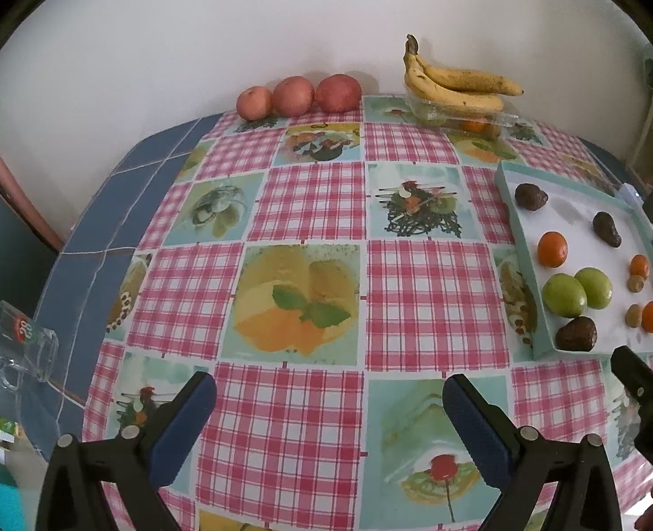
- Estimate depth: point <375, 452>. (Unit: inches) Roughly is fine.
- The depth is 6 inches.
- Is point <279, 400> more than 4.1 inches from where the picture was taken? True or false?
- True
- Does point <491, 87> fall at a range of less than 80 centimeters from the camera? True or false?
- True
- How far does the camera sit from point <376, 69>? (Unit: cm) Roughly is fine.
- Somewhere near 42 centimeters.
